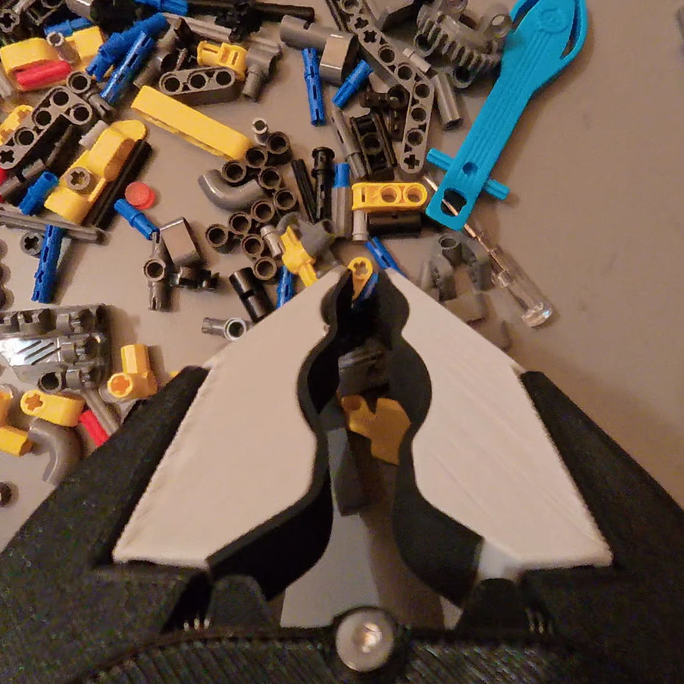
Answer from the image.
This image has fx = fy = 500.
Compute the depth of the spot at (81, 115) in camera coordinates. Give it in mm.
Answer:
Around 160 mm
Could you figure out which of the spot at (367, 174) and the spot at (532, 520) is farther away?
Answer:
The spot at (367, 174)
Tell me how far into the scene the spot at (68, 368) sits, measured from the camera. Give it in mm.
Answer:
Around 151 mm
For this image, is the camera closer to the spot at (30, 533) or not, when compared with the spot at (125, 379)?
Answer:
Yes
